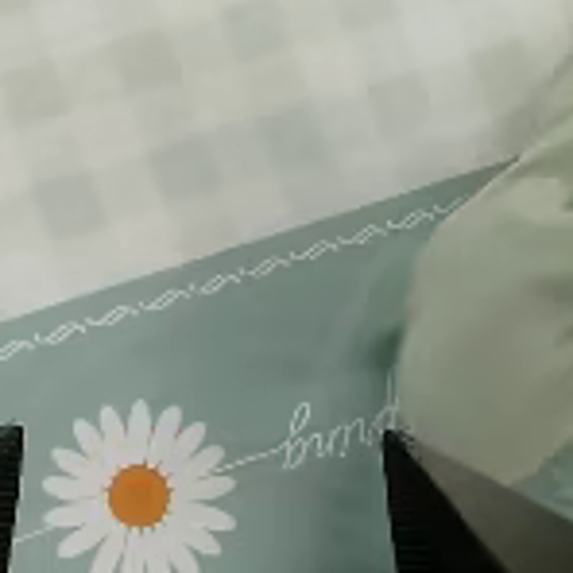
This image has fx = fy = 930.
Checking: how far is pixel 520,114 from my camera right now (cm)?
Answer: Close to 66 centimetres.
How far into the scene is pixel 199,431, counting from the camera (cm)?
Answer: Somewhere near 58 centimetres.
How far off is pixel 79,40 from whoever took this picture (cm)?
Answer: Somewhere near 61 centimetres.
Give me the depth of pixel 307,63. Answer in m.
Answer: Looks like 0.64 metres.
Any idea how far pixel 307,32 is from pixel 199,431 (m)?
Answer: About 0.28 metres apart.
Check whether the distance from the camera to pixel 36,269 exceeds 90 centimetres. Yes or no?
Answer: No.
